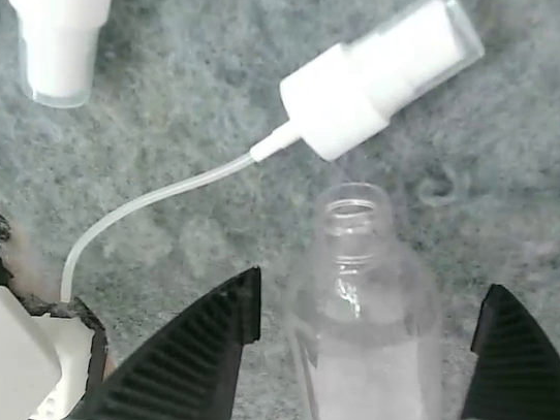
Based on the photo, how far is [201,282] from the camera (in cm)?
16.4

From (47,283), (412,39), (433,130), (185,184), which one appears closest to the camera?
(412,39)

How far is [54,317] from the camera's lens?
0.642 feet

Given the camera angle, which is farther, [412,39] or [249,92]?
[249,92]

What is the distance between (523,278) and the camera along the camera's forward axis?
0.131 meters

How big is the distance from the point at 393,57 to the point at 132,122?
0.081 m

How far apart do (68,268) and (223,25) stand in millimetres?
109

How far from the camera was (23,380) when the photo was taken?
0.162 m

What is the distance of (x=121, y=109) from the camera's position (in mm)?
142

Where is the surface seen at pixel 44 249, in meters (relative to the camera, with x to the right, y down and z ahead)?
(-0.086, 0.014, 0.176)

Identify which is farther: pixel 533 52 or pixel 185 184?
pixel 185 184

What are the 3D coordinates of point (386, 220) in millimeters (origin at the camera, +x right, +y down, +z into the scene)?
(31, 3, 134)

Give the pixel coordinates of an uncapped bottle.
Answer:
(366, 314)

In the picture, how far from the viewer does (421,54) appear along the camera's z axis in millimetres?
100

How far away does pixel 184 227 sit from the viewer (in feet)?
0.509

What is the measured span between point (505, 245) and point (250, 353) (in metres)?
0.098

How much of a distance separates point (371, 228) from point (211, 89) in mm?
60

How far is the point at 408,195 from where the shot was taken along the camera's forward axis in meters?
0.130
